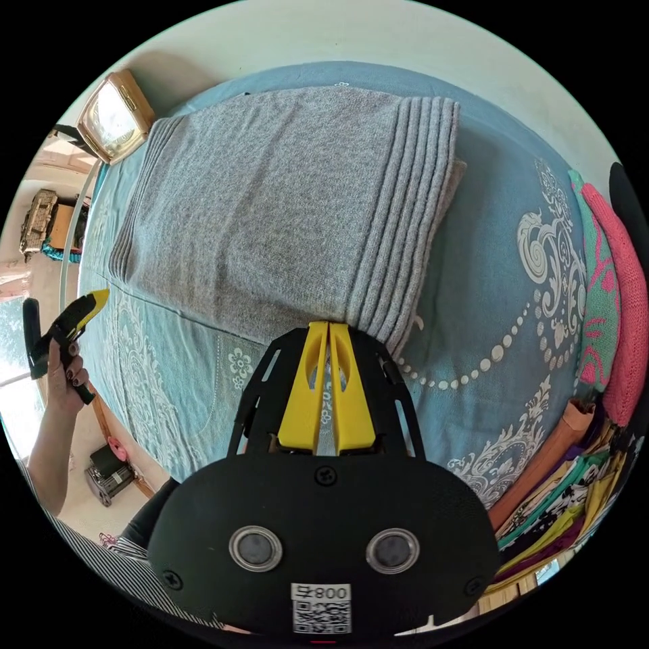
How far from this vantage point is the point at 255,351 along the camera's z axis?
0.241 metres

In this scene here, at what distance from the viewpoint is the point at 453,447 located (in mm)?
222

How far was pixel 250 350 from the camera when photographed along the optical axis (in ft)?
0.794

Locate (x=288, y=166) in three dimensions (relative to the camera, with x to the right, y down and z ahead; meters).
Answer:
(-0.047, -0.200, 0.178)

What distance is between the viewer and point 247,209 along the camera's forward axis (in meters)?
0.191

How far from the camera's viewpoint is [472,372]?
8.22 inches

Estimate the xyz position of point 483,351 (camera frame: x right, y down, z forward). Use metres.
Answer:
(0.213, 0.030, 0.203)

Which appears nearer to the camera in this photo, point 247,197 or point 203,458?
point 247,197

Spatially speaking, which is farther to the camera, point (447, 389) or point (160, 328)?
point (160, 328)

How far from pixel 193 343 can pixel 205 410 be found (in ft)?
0.398

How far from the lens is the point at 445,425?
0.730 ft

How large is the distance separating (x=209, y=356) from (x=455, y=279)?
1.192 ft

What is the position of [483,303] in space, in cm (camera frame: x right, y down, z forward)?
(20.6, -3.5, 19.7)

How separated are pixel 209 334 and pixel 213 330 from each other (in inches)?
0.65

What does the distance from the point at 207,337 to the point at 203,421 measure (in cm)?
16.8

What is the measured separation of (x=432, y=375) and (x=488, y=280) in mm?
150

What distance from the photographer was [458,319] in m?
0.206

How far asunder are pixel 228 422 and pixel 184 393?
0.108 meters

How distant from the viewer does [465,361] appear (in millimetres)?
210

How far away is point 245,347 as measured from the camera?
0.243 m

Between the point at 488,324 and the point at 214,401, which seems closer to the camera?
the point at 488,324
